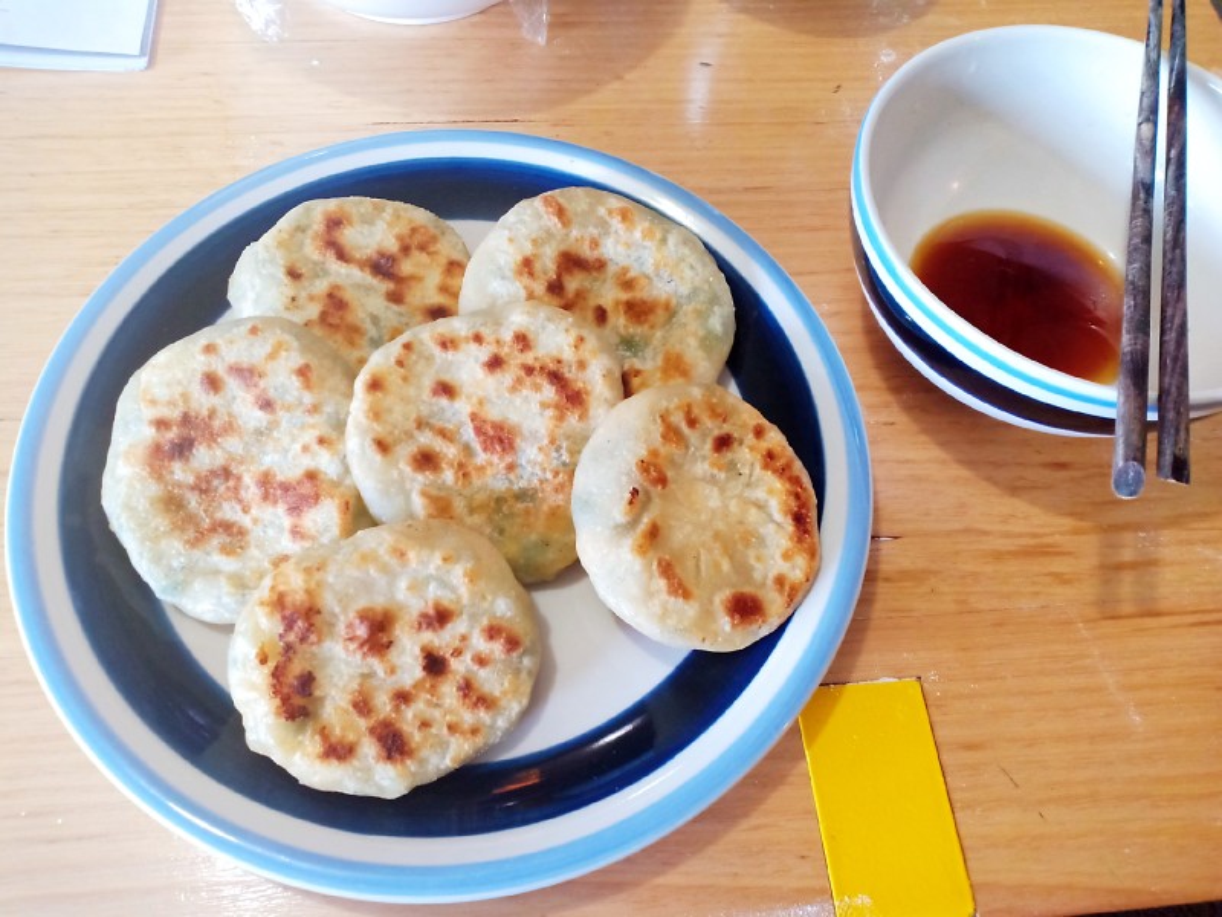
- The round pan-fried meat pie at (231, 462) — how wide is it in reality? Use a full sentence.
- A grasp on the round pan-fried meat pie at (231, 462) requires a jaw opening of about 88 mm.
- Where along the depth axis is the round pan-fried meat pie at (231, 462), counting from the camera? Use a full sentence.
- The distance from the camera to the round pan-fried meat pie at (231, 462) is 380 mm.
